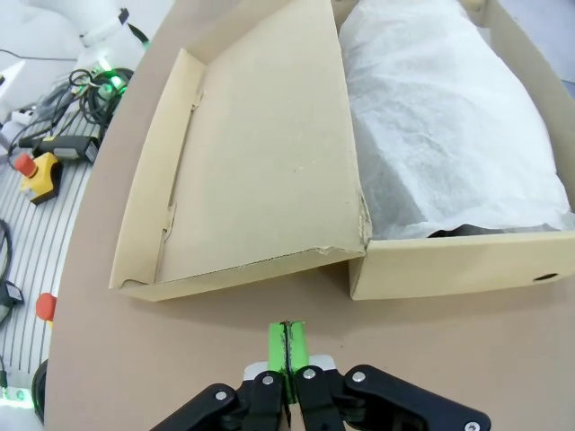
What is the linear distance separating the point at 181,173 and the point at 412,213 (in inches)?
9.82

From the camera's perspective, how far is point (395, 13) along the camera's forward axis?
0.27 meters

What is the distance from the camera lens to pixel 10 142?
714 millimetres

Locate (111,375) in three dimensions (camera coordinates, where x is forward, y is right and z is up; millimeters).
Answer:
(256, -167, -145)

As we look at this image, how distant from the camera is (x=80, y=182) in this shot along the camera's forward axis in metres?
0.55

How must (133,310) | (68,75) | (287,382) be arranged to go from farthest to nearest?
(68,75), (133,310), (287,382)

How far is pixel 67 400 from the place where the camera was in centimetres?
24.6

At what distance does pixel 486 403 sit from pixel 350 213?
209 millimetres

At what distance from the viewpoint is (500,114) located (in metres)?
0.20

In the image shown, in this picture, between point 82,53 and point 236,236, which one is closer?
point 236,236

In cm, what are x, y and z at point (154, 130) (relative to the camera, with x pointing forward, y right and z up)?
(32.9, -14.5, 10.1)

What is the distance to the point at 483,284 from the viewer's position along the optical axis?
8.87 inches

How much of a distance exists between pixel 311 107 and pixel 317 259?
11.4cm

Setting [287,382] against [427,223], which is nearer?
[287,382]

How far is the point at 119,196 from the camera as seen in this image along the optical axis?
34.5cm

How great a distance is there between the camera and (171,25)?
0.51m

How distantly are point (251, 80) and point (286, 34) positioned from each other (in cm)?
6.0

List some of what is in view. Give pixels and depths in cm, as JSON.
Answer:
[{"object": "red-buttoned switch", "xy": [40, 171], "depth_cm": 51.4}]
